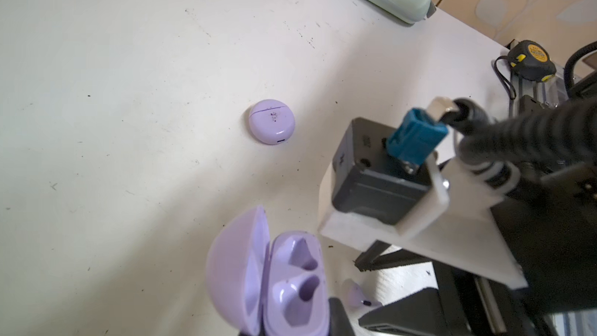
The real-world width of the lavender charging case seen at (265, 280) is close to 45 millimeters.
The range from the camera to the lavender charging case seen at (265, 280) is 85 millimeters.
